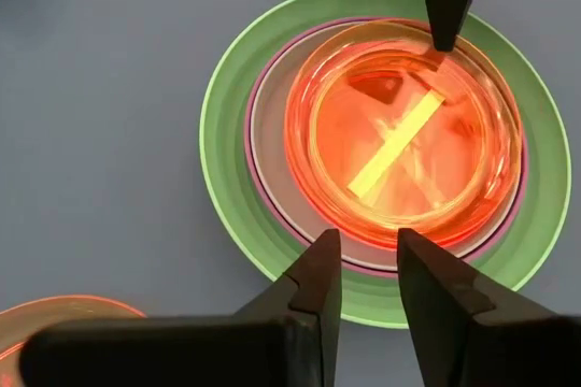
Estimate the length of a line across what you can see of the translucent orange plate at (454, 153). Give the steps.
Real size ≈ 17.8 cm
Edge pixels: (285, 134), (521, 134)
Size in pixels = 521 - 285 = 236 px
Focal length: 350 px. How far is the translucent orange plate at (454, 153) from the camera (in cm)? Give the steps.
Depth = focal length × real size / size in pixels = 350 × 17.8 / 236 = 26.4 cm
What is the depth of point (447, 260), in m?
0.081
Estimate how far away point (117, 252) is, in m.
0.231
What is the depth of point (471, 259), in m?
0.229
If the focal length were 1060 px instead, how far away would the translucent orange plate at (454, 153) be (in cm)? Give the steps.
Depth = focal length × real size / size in pixels = 1060 × 17.8 / 236 = 79.9 cm
